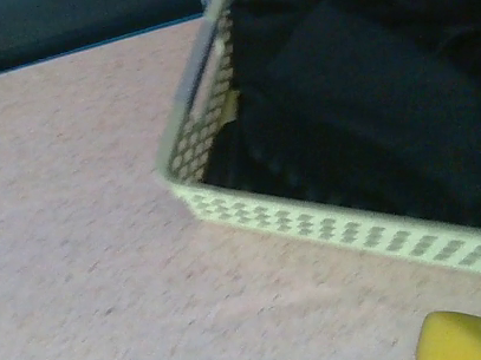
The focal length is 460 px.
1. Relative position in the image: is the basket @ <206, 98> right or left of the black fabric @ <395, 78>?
left
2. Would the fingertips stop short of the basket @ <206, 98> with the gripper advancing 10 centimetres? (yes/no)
yes
